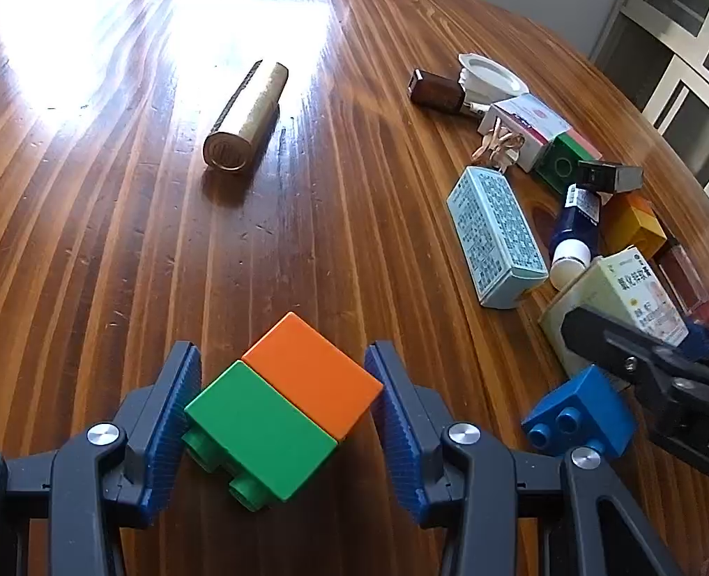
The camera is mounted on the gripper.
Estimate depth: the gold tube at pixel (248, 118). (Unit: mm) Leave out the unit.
175
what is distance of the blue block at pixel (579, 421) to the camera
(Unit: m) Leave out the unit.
0.127
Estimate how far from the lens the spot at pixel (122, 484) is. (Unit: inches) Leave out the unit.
2.6
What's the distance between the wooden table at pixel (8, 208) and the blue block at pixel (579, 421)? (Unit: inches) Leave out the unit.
9.1
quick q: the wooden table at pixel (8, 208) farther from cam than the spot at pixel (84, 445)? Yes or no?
Yes.
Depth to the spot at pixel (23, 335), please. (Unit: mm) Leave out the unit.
109
